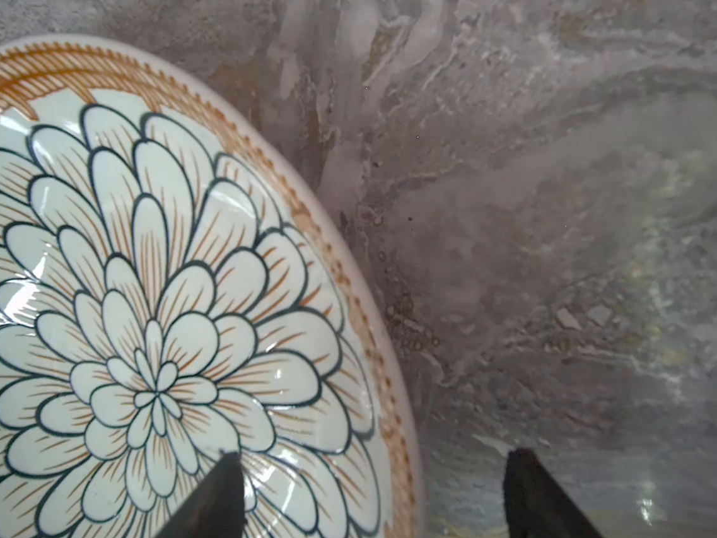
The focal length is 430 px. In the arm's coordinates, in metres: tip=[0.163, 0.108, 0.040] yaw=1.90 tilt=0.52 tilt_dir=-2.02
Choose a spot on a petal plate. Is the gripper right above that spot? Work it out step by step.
Petal plate: pixel (130, 321)
Spot straight below the gripper: (380, 454)
Error right in the image ≈ -0.100 m
Error up in the image ≈ 0.015 m
Image right, in the arm's axes = (cos(yaw), sin(yaw)) = (cos(1.90), sin(1.90)) = (-0.323, 0.946)
Image up, in the arm's axes = (-sin(yaw), cos(yaw)) = (-0.946, -0.323)
Move = error right · image right + error up · image up = -0.100 · (-0.323, 0.946) + 0.015 · (-0.946, -0.323) = (0.018, -0.099) m
Target = tip + move = (0.163, 0.108) + (0.018, -0.099) = (0.181, 0.009) m
Length of the move = √(0.018² + (-0.099)²) = 0.101 m
Lined up (within 0.02 m)? 0.101 ≥ 0.02, so no
